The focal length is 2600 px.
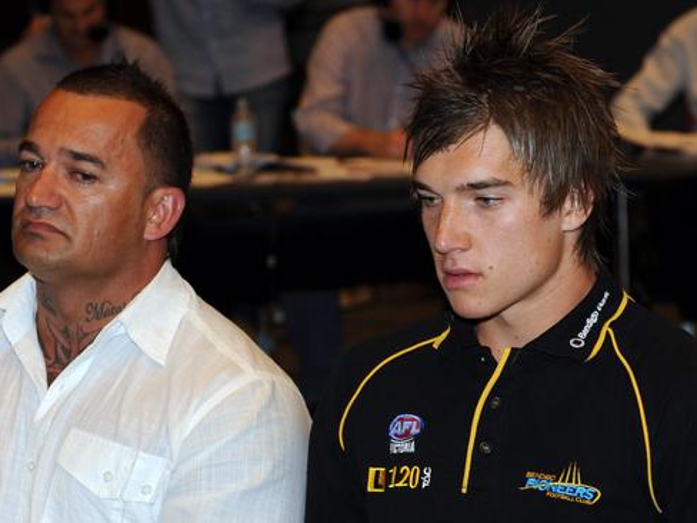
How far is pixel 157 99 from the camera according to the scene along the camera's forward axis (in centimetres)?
463

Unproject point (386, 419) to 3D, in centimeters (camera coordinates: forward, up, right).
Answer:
(392, -24, 6)

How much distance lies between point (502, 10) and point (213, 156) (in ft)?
18.1

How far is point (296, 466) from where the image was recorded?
417 cm

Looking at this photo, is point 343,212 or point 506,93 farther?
point 343,212

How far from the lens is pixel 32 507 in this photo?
4.18 m

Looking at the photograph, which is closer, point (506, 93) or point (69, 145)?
point (506, 93)

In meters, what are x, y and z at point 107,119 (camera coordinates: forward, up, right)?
(4.49, 0.25, -0.42)

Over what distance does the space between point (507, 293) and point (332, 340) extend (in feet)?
20.6

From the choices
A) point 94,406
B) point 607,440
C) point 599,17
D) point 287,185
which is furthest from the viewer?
point 599,17

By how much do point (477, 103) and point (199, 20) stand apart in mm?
7280

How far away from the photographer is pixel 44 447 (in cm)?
426

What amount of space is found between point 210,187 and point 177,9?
271 centimetres

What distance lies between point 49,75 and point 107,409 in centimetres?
592

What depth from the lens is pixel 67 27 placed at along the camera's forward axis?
32.4 ft

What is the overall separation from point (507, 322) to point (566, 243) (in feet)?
0.47

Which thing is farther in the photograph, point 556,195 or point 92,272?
point 92,272

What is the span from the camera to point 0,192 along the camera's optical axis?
27.8 feet

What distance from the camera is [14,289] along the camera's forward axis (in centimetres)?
463

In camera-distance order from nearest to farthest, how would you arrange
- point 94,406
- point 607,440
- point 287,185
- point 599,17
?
point 607,440, point 94,406, point 287,185, point 599,17

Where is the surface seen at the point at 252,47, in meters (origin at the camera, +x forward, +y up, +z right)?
(10.89, 0.89, -0.40)

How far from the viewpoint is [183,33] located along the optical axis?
11084 mm

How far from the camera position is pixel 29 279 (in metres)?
4.67
